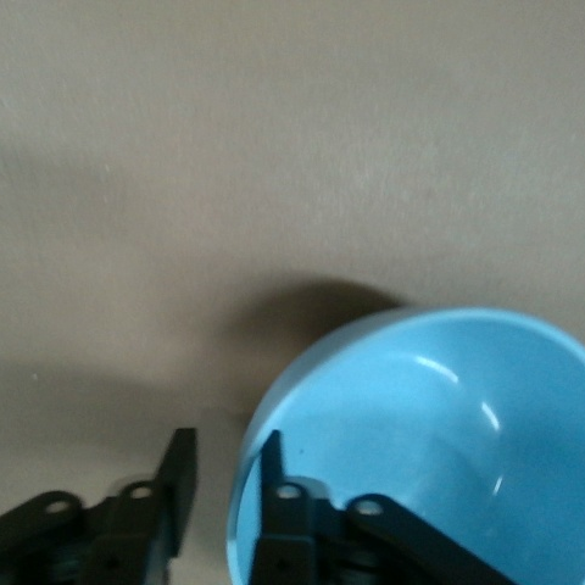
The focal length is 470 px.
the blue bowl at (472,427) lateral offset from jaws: 9.6 cm to the right
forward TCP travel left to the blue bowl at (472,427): 2.4 cm
